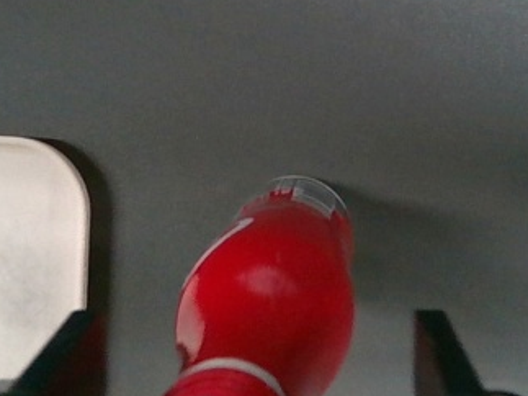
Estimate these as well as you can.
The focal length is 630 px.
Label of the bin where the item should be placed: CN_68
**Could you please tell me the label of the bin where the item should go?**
CN_68

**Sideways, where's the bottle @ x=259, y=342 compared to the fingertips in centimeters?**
0.3 to the right

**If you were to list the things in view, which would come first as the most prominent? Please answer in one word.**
Bottle

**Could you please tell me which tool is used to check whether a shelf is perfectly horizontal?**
A spirit level

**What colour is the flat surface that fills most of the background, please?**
Grey

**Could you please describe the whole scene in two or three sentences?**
A mostly red bottle with a clear base is seen from above on a plain grey surface. A pale object with rounded corners is partly visible at the left edge. Dark, blurry gripper fingers show at the lower left and lower right.

